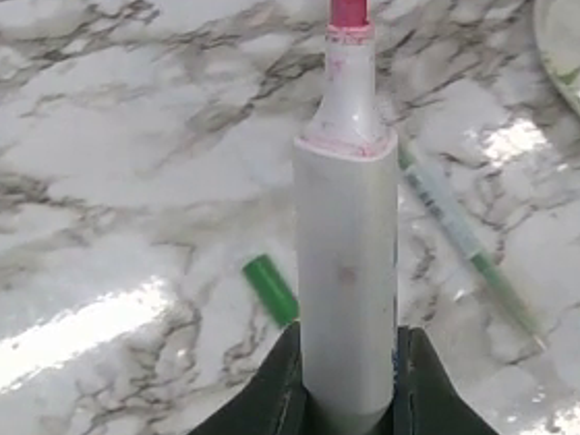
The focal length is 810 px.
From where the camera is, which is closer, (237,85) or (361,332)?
(361,332)

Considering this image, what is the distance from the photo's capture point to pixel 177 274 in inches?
13.48

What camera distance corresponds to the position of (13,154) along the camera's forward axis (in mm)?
345

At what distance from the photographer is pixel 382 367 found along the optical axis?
10.3cm

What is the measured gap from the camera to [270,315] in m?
0.343

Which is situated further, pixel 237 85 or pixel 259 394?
pixel 237 85

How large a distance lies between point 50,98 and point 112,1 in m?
0.050

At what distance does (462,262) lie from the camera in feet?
1.166

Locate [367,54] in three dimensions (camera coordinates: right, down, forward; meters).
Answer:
(0.009, -0.018, 0.090)

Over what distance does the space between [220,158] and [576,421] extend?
0.642ft

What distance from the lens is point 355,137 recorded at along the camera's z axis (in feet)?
0.297

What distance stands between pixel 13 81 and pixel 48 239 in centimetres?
6.7

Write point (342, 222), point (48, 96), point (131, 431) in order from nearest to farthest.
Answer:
point (342, 222) → point (131, 431) → point (48, 96)

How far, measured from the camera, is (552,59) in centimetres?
37.4

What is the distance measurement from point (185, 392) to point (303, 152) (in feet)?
0.844

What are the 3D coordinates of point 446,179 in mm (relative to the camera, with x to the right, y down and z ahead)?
(71, -17, 363)

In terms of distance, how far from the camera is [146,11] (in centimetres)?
36.2

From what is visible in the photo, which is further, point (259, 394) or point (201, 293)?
point (201, 293)

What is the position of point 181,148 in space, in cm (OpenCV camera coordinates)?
(-4.5, -2.9, 35.2)

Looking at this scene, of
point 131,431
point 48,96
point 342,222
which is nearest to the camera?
point 342,222

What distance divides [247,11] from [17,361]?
0.574ft

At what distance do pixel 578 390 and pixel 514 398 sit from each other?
31 mm

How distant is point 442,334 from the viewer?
0.349 metres
